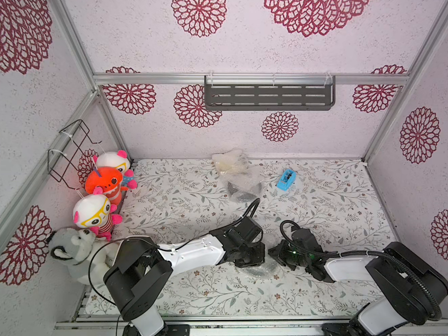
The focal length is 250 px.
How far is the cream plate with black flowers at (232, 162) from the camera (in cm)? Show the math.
Physical size: about 15.5 cm
Opposite edges: (216, 166), (247, 159)
Apparent size = sqrt((247 - 216)^2 + (166 - 159)^2) = 32 px
Depth = focal length * physical size / apparent size = 250 * 15.5 / 32 = 121.1 cm
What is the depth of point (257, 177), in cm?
109.4
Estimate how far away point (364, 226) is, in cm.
100.8
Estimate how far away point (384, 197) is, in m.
1.163
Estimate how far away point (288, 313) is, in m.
0.804
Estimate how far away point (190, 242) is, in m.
0.565
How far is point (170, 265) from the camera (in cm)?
47.9
